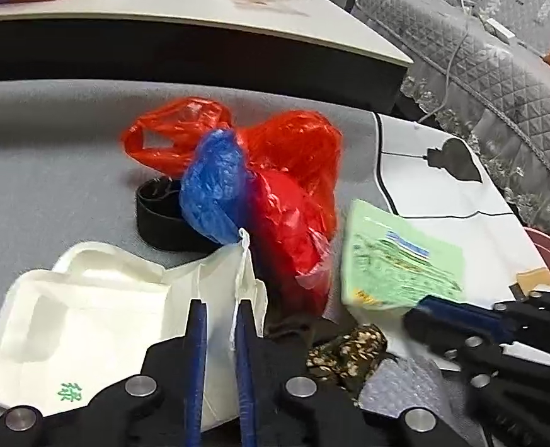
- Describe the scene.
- A pile of what looks like litter lies on a grey and white surface, including crumpled red and blue plastic, a pale open container, a green packet and a black ring-shaped item. Dark gripper parts with blue strips reach in from the bottom and right. Behind are a pale-topped piece of furniture with a dark side and some grey quilted fabric with a lacy edge.
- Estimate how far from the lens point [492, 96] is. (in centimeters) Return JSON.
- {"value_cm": 80}
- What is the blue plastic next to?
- The blue plastic is next to the crumpled red plastic.
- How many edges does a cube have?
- Twelve
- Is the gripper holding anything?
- It seems to have the pale container's edge between its fingers
